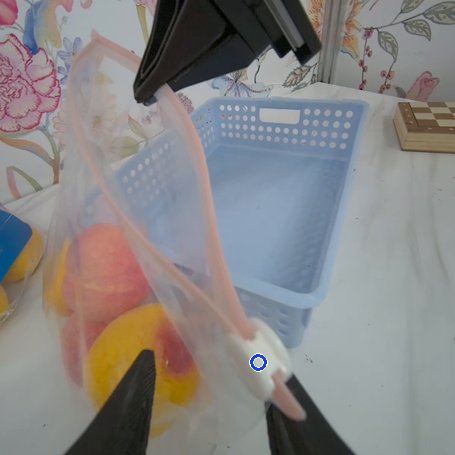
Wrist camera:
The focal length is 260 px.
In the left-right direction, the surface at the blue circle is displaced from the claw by 13 mm right.
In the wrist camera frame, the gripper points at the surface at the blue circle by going up.
